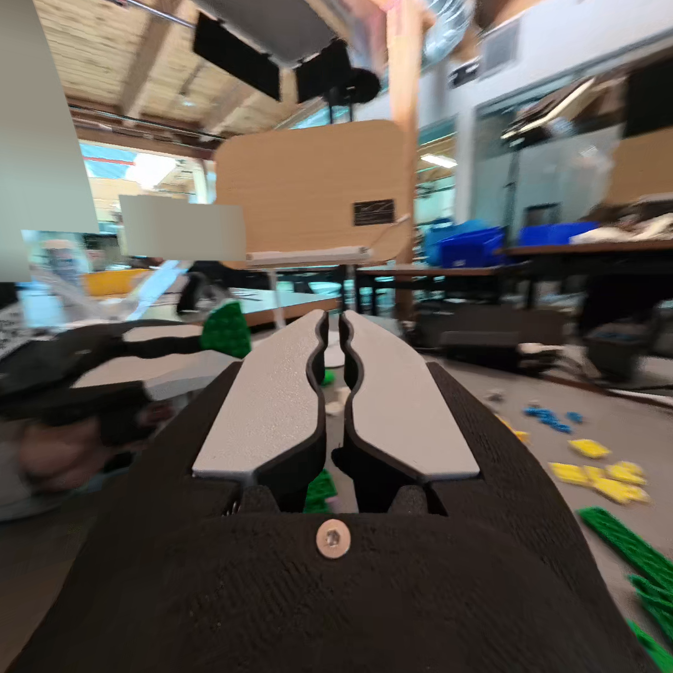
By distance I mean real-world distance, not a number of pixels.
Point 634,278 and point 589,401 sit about 145 centimetres from each other.
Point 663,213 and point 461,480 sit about 182 centimetres from each other.
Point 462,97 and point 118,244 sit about 525 centimetres from each other.
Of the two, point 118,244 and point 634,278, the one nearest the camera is point 634,278.
